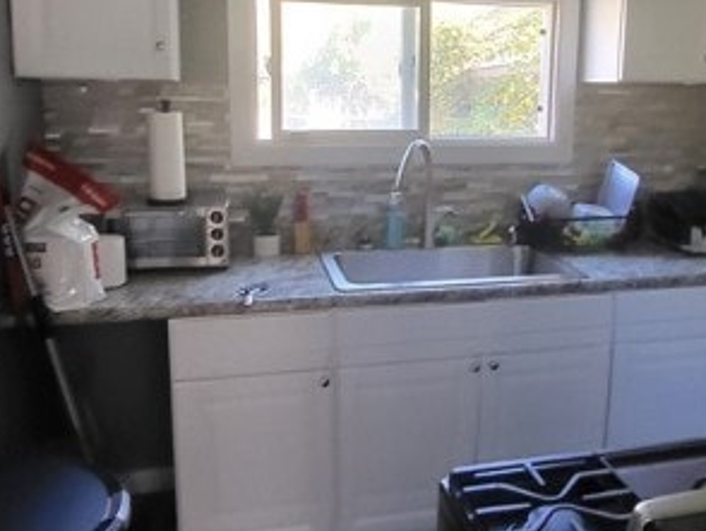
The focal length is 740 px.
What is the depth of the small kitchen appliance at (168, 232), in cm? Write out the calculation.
Endpoints: (107, 228), (229, 225)
Actual size ≈ 39.2 cm
Size in pixels = √((229 − 107)² + (228 − 225)²) = 122 px
Distance from the camera = focal length × actual size / size in pixels = 740 × 39.2 / 122 = 237.8 cm
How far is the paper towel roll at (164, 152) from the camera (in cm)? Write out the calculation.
Endpoints: (165, 100), (166, 204)
Actual size ≈ 33.9 cm
Size in pixels = √((166 − 165)² + (204 − 100)²) = 104 px
Distance from the camera = focal length × actual size / size in pixels = 740 × 33.9 / 104 = 241.2 cm
